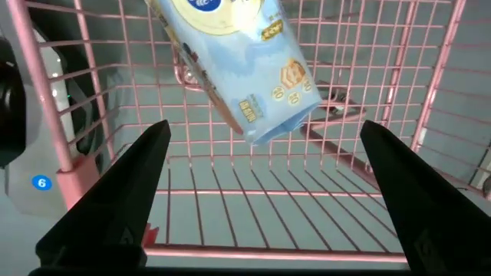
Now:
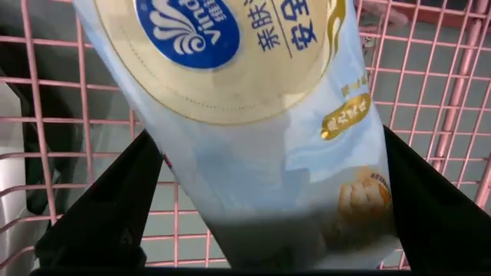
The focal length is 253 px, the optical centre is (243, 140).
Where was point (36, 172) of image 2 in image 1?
[79, 118]
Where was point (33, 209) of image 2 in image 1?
[81, 150]
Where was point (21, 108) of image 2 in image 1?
[60, 63]
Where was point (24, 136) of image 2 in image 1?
[66, 88]
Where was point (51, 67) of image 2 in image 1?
[73, 27]
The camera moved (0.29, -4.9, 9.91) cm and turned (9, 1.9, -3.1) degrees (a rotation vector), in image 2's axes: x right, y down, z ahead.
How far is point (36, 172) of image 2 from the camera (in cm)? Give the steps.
In image 1: (79, 118)
Lens distortion: small
Without the rotation = (79, 118) rotated by (-9, -1.9, 3.1) degrees = (68, 149)
Parallax in x = 68 - 36 = 32 px
Pixels from centre = 68 - 243 = -175 px
Depth = (focal length · move right - pixels from centre · move ahead) / parallax = (253 · 0.29 - (-175) · 9.91) / 32 = (73.37 - (-1734.25)) / 32 = 1807.62 / 32 = 56.5 cm
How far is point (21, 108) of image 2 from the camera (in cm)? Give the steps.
In image 1: (60, 63)
Lens distortion: small
Without the rotation = (60, 63) rotated by (-9, -1.9, 3.1) degrees = (58, 94)
Parallax in x = 58 - 21 = 37 px
Pixels from centre = 58 - 243 = -185 px
Depth = (focal length · move right - pixels from centre · move ahead) / parallax = (253 · 0.29 - (-185) · 9.91) / 37 = (73.37 - (-1833.35)) / 37 = 1906.72 / 37 = 51.5 cm
